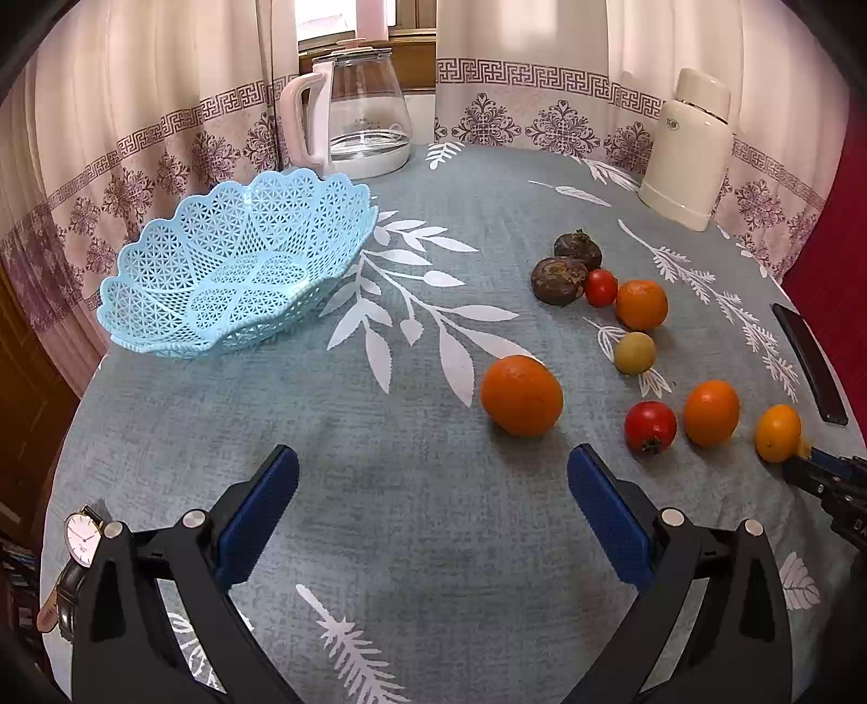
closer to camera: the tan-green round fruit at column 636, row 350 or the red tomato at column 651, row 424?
The red tomato, it seems.
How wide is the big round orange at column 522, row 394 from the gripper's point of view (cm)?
Just about 3.9 cm.
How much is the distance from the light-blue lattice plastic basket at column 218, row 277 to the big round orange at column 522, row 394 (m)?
It's about 0.251 m.
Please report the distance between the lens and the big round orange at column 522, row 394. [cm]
Maybe 13.9 cm.
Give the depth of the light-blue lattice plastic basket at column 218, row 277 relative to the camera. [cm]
That's 23.4 cm.
